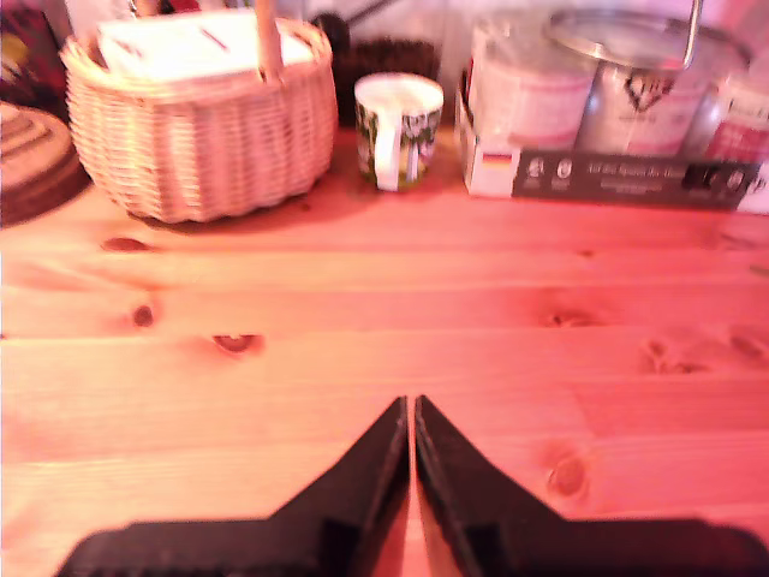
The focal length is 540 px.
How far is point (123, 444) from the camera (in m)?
0.306
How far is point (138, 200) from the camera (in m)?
0.440
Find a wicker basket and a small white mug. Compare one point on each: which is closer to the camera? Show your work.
Wicker basket: pixel (198, 134), depth ≈ 40.6 cm
Small white mug: pixel (399, 131), depth ≈ 47.9 cm
Comparison: 40.6 < 47.9
Answer: wicker basket
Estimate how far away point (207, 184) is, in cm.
43.2
